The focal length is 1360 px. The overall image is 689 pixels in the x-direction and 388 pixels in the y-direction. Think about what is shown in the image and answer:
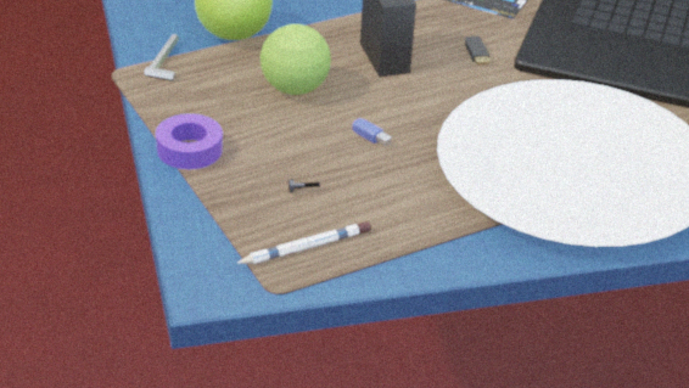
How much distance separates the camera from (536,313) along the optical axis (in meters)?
2.057

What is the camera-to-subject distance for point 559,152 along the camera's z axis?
1250mm

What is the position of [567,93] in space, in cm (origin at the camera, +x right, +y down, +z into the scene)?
(21.6, -9.8, 131.4)

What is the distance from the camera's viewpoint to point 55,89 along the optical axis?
2477 millimetres

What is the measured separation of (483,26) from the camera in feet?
4.701

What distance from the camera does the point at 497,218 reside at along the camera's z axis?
3.771ft

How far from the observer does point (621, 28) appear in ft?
4.648

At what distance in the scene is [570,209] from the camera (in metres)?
1.183

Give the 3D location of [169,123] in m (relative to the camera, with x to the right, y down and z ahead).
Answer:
(-0.157, -0.064, 1.233)

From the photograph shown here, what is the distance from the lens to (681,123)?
1.276 m

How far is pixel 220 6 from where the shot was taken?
1.340 metres
